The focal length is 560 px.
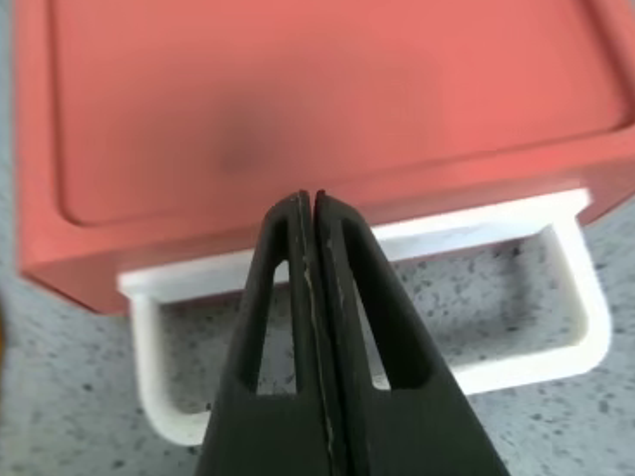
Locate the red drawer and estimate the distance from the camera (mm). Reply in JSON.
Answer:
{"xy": [326, 85], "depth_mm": 171}

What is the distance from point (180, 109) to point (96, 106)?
0.089 feet

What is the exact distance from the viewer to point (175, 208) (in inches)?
6.03

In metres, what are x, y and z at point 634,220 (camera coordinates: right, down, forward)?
(0.129, -0.007, 0.241)

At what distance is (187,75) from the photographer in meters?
0.172

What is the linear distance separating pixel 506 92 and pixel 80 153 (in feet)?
0.419

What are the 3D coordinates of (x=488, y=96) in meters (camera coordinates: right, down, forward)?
(0.050, -0.042, 0.171)

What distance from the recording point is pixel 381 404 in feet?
0.247

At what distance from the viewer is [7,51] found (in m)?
0.260

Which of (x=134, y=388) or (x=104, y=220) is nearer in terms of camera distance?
(x=104, y=220)

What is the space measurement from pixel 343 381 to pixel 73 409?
0.549ft

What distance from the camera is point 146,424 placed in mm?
206

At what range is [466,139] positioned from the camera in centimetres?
16.5

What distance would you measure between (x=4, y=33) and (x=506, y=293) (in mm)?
264

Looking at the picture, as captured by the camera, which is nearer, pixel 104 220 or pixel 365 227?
pixel 365 227

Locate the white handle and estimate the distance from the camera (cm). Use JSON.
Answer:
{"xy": [580, 303], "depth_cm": 18.4}

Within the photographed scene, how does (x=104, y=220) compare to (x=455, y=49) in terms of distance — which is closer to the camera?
(x=104, y=220)

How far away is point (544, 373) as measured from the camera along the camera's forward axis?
17.5cm

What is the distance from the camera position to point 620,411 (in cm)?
21.6
